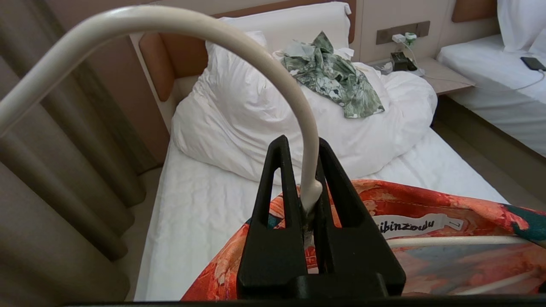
- How far off is pixel (384,51) from whoever took this picture (m)?
- Roughly 1.83m
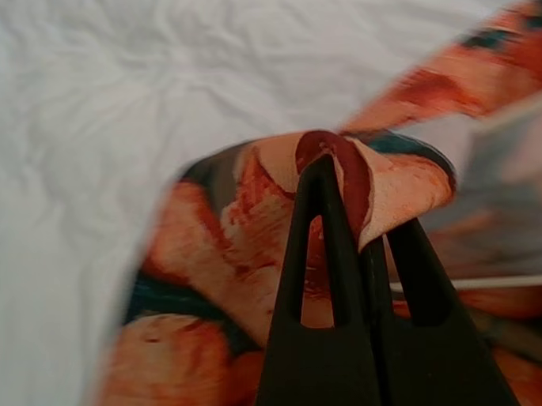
- How far off is pixel (127,95) from whoever took this picture (m)?
- Roughly 0.55m
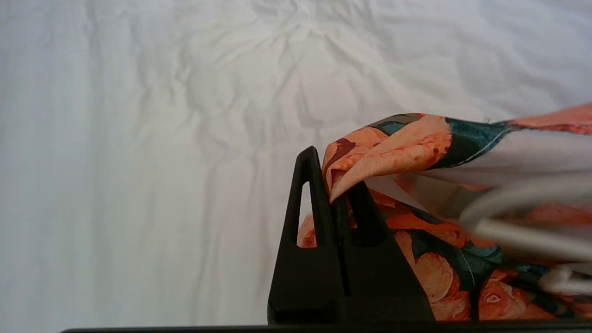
- How far off is pixel (346,35) from whoever took this picture (m)?
- Roughly 0.37m
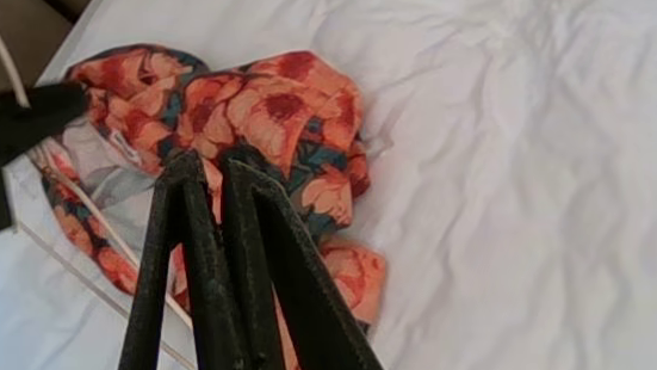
- How far off is pixel (652,92) from whoever took this picture (m)?
- Roughly 0.72m
